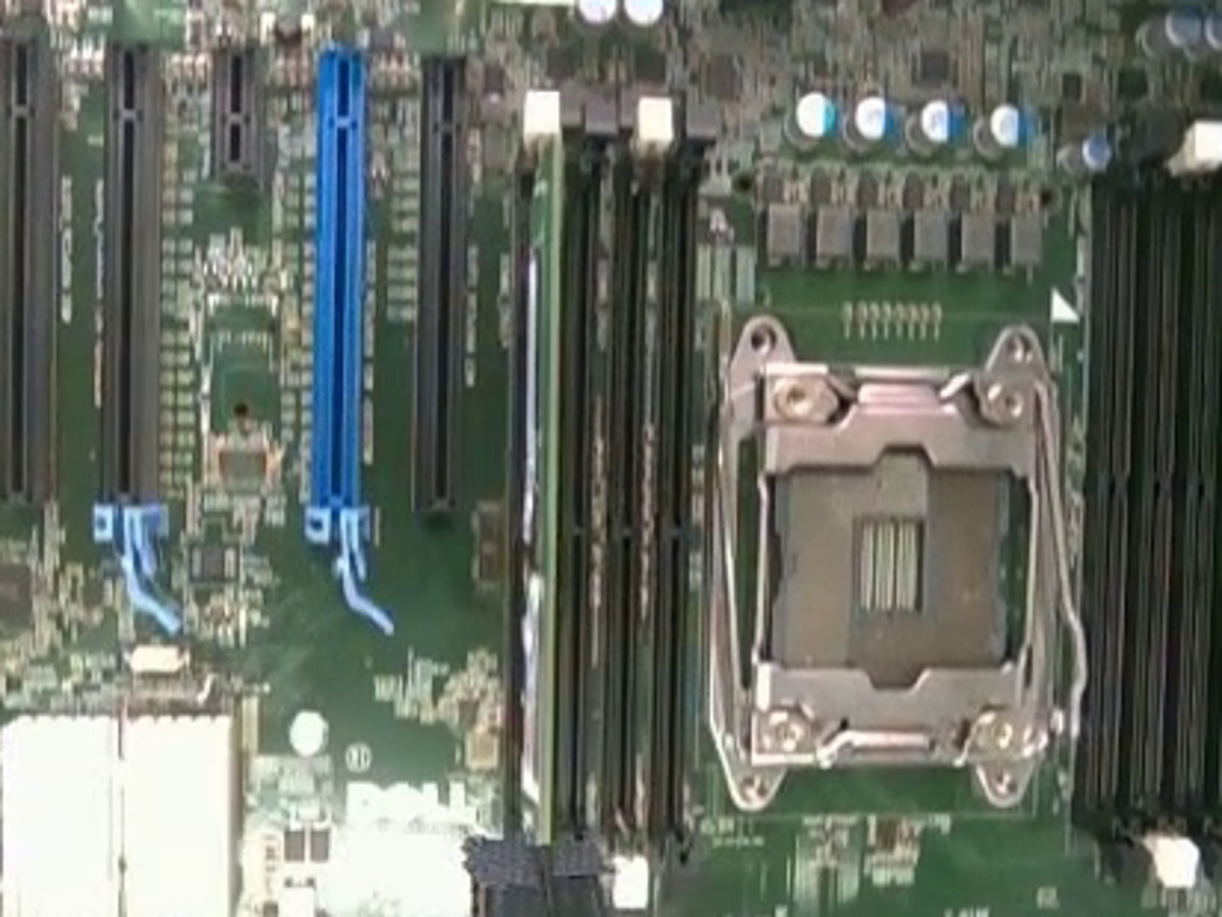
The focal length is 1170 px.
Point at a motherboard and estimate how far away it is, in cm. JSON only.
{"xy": [605, 338], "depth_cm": 24.1}
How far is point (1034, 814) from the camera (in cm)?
25.4
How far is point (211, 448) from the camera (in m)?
0.24
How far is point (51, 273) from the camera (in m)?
0.23
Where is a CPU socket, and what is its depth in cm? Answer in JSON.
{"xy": [895, 622], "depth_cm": 24.6}
